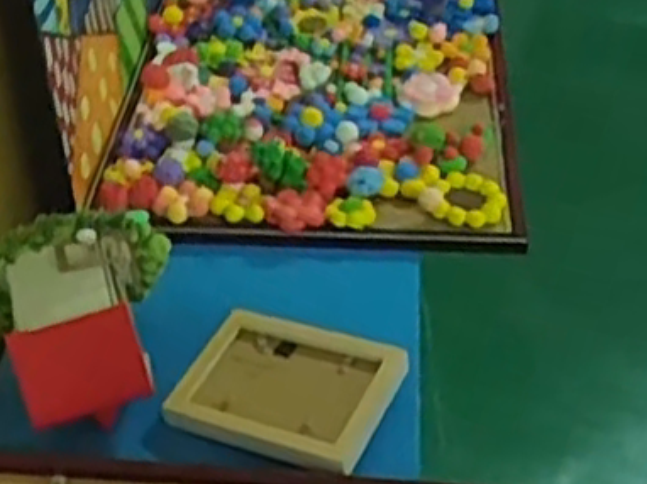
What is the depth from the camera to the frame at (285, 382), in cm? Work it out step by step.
Edge pixels: (189, 367), (385, 415)
Physical size across the view: about 15.1 cm
Size in pixels = sqrt((385 - 189)^2 + (415 - 367)^2) = 202 px
Focal length: about 1040 px
Distance = focal length * physical size / size in pixels = 1040 * 15.1 / 202 = 77.7 cm
